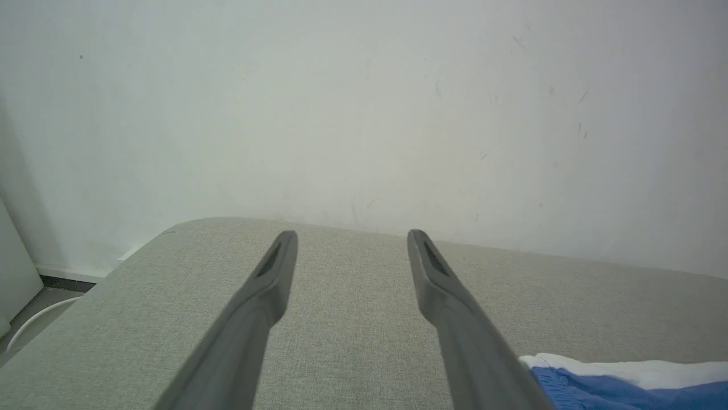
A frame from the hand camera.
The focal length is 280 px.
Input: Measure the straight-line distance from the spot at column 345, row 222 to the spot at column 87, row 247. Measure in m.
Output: I get 0.639 m.
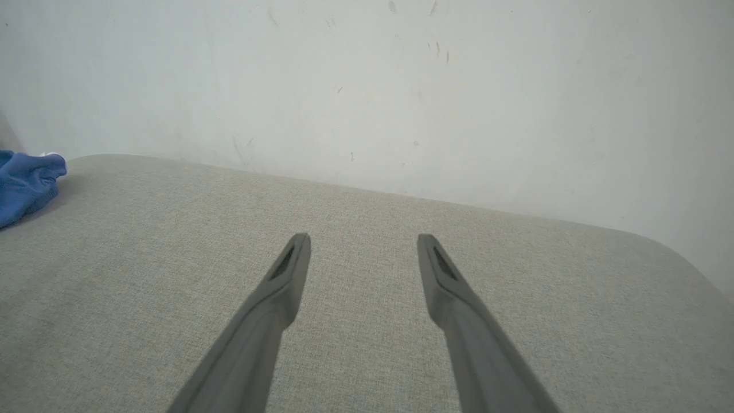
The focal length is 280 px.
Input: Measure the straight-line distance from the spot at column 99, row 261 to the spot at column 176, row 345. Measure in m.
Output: I get 0.144 m.
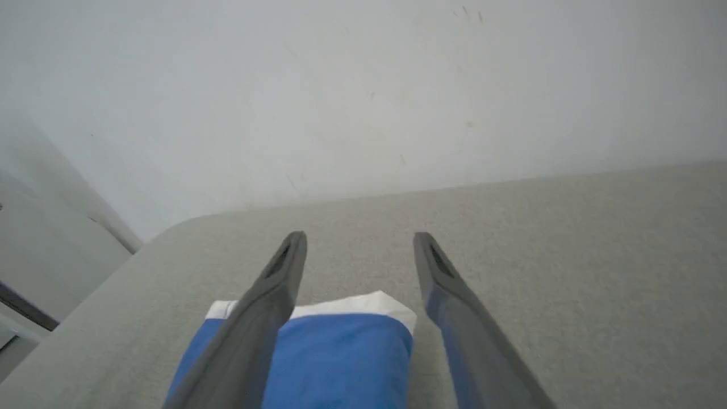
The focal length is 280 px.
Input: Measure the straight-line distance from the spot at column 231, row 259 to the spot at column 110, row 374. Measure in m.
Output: I get 0.171 m.
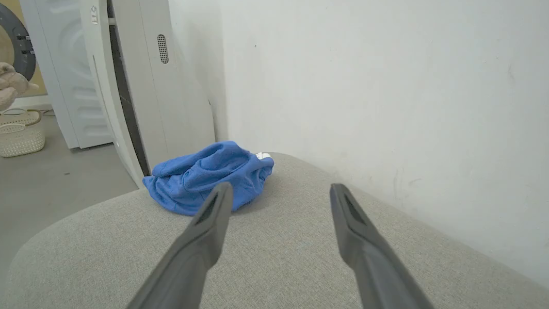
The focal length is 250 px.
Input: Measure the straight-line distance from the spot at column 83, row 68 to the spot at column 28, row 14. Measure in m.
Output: I get 0.275 m.
